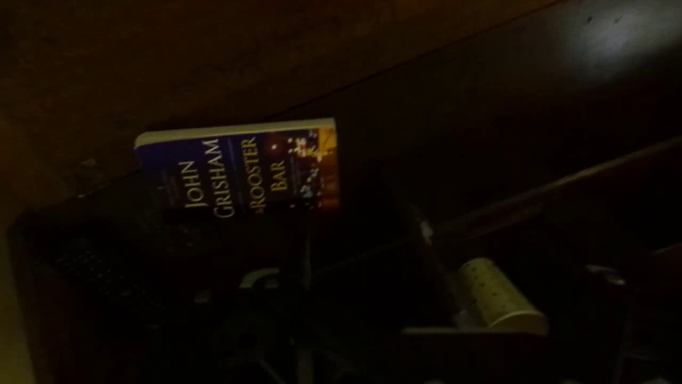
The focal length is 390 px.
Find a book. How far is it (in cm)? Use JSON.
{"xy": [233, 171], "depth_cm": 39.8}
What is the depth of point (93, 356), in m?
0.43
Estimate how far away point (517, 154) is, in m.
0.47
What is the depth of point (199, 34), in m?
0.35
